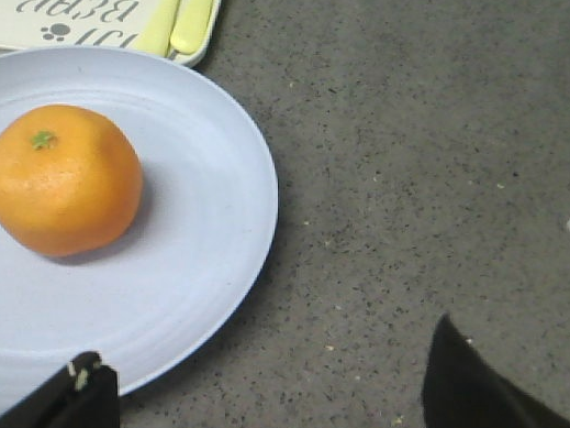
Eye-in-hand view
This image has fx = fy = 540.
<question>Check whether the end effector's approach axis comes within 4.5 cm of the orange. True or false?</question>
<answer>False.</answer>
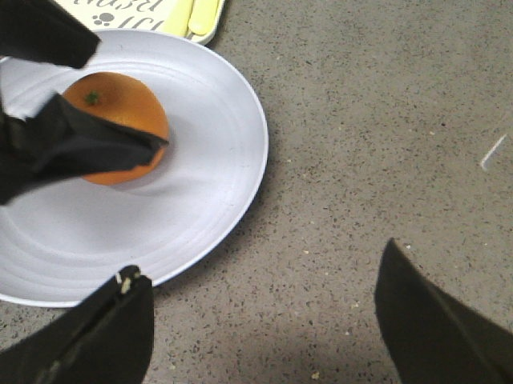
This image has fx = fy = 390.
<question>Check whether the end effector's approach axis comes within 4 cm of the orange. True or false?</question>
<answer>False.</answer>
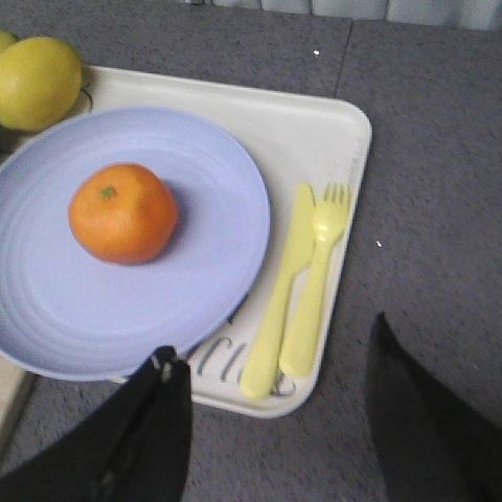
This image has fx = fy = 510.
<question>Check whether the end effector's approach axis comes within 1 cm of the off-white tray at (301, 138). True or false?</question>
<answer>False.</answer>
